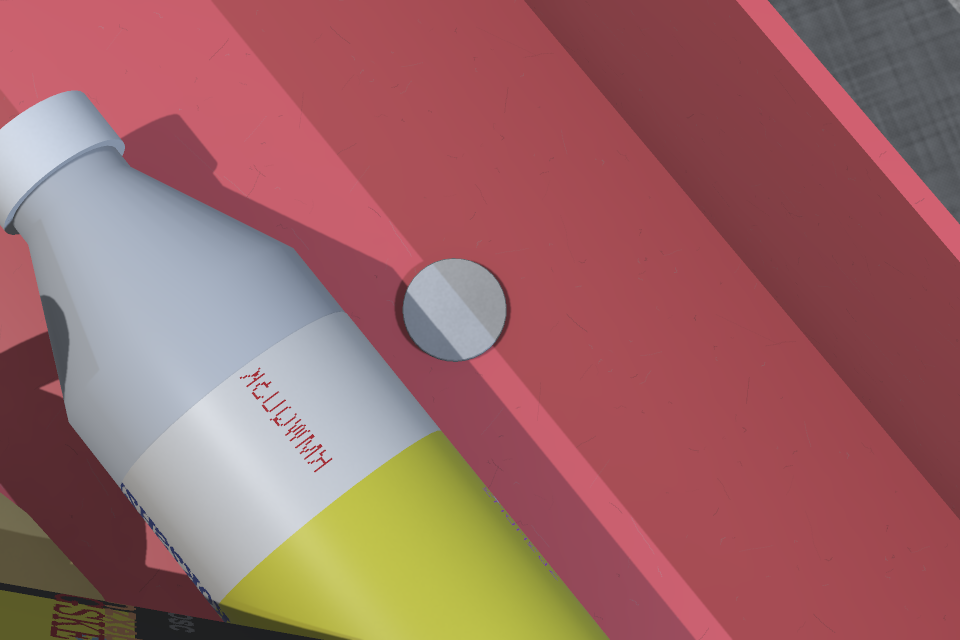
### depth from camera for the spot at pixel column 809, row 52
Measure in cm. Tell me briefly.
Somewhere near 33.2 cm.

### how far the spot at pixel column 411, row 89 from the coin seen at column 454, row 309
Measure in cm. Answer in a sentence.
It's about 5.0 cm.

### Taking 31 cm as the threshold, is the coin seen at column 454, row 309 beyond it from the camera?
Yes

